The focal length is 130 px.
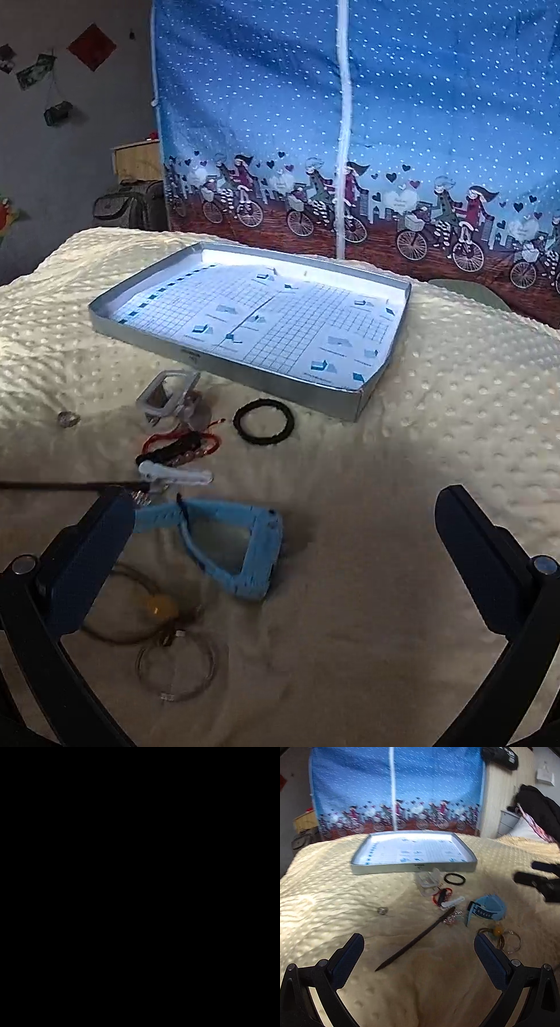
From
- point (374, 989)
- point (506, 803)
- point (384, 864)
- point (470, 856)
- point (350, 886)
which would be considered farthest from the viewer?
point (506, 803)

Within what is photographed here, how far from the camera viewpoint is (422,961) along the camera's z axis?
14.6cm

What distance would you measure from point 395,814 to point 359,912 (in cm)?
97.6

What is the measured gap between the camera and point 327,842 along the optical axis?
533mm

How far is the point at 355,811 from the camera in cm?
89.1

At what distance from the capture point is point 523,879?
138mm

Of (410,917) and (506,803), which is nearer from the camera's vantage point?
(410,917)

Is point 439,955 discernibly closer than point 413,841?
Yes

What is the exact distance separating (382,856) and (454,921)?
0.980ft

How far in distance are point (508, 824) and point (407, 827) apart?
98.7cm

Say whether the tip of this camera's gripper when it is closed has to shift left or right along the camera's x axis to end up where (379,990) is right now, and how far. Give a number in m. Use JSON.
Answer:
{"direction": "left", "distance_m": 0.044}

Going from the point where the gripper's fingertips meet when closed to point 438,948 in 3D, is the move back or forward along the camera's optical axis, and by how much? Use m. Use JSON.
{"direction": "forward", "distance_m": 0.036}

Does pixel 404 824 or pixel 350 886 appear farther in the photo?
pixel 404 824

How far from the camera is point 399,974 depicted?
0.419 feet

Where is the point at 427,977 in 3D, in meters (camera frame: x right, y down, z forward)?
(0.009, 0.109, 0.135)

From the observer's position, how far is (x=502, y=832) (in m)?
1.100

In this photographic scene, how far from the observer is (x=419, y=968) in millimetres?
140

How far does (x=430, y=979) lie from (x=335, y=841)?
0.649 m

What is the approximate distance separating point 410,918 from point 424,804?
3.311 feet

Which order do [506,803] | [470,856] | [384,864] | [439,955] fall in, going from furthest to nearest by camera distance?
[506,803] > [470,856] > [384,864] > [439,955]

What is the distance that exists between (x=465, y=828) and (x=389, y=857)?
1023 millimetres

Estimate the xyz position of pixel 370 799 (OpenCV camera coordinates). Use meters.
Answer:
(-0.396, -0.709, 0.843)

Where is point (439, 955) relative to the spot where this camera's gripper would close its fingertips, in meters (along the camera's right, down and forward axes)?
(0.027, 0.044, 0.028)

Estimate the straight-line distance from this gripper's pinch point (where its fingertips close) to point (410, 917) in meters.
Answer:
0.089

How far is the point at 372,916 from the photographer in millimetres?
232

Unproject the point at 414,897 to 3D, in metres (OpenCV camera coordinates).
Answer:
(-0.011, 0.021, 0.277)

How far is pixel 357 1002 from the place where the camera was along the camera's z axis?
0.089 metres
